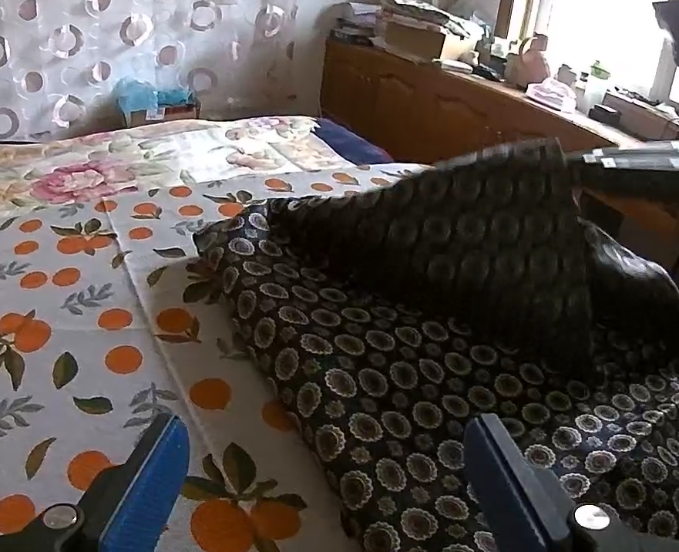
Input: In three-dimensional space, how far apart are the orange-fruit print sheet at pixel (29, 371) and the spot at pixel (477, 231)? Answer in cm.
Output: 24
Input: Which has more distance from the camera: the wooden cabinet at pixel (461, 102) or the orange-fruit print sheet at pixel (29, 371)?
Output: wooden cabinet
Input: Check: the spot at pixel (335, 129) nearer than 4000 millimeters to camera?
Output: yes
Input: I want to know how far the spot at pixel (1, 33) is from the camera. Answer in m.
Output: 1.31
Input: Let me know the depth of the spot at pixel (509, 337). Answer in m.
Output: 0.24
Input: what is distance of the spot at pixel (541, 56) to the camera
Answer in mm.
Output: 1519
